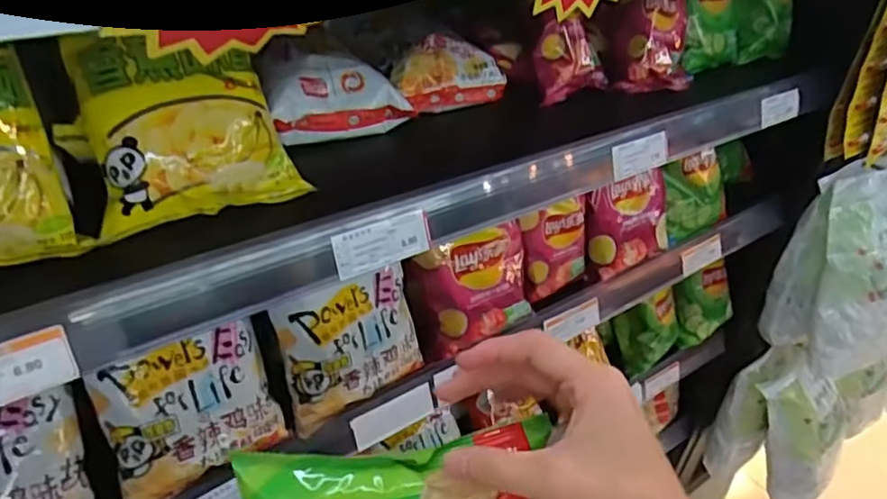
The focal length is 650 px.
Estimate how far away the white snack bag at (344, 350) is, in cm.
66.3
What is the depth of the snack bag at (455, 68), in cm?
72.6
